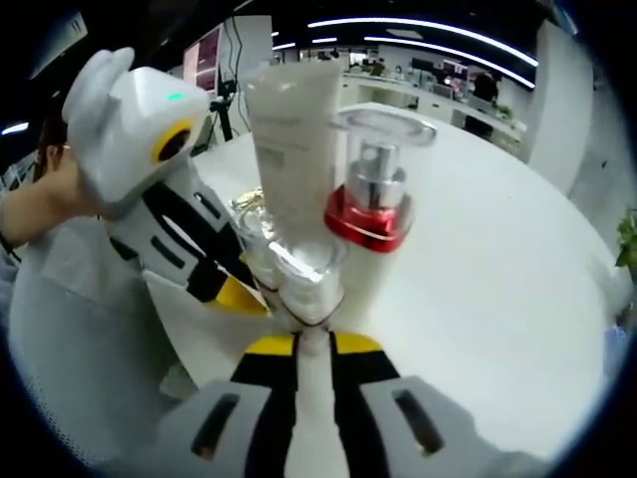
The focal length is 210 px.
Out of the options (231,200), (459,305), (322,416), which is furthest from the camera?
(231,200)

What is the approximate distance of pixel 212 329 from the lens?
0.172m

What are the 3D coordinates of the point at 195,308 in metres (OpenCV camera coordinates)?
(-0.129, 0.075, 0.187)

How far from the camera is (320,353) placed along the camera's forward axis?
0.523ft

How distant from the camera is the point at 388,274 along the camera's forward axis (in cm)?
21.3

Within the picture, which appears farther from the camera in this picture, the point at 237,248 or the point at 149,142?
the point at 237,248

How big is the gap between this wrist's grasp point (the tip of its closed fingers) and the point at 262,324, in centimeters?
8.4

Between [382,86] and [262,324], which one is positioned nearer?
[262,324]

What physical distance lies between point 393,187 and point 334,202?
28 millimetres

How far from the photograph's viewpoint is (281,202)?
113 mm

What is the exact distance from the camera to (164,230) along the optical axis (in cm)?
10.3

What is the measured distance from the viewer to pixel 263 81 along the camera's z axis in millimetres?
77

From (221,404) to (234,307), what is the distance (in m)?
0.085

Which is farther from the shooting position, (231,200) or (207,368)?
(231,200)

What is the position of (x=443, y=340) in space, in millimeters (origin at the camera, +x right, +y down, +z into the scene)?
(121, 98, 156)

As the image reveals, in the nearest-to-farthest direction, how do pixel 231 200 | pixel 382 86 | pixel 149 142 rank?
pixel 149 142
pixel 231 200
pixel 382 86

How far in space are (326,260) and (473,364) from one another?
0.192m

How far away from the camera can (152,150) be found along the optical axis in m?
0.066

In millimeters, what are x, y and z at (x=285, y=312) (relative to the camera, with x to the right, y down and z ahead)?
(-18, 43, 115)

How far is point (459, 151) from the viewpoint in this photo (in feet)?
1.569

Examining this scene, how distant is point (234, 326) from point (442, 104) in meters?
2.353

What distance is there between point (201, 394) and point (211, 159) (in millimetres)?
514

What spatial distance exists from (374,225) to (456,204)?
309mm

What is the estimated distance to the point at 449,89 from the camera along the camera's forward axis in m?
2.301

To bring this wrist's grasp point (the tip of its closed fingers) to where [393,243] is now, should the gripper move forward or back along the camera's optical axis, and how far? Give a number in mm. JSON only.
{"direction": "back", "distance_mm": 46}

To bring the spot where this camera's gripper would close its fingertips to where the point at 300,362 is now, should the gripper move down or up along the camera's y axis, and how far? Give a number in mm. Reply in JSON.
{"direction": "down", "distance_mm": 50}

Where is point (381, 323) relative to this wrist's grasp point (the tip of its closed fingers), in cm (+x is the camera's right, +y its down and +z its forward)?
(4.9, 2.3, 4.8)
